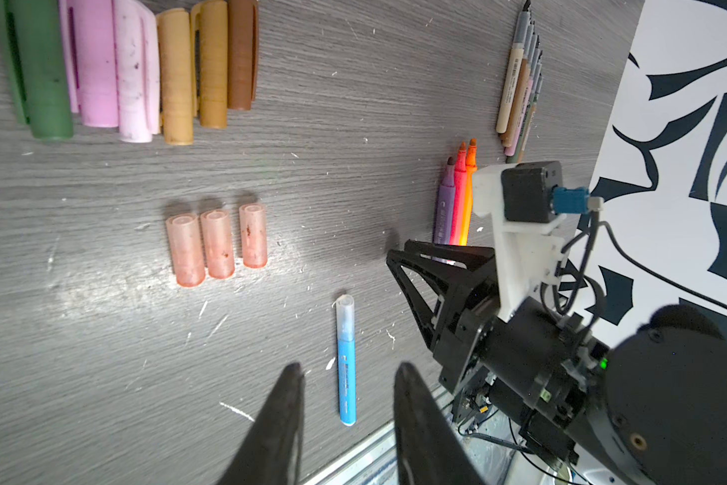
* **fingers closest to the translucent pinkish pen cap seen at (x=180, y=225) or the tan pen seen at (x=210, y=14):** The translucent pinkish pen cap.
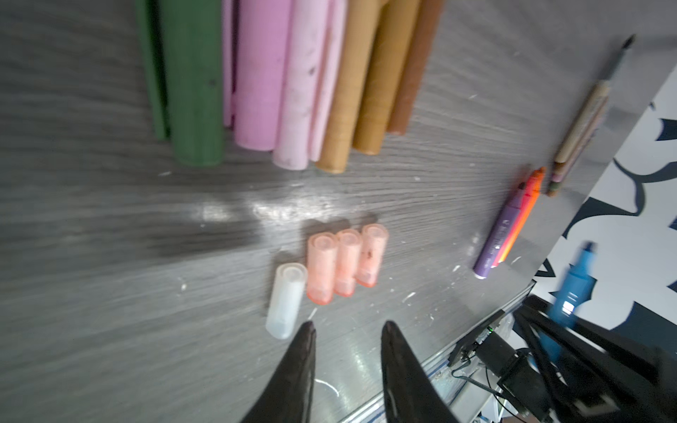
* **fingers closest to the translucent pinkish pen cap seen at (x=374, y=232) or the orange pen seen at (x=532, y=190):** The translucent pinkish pen cap.
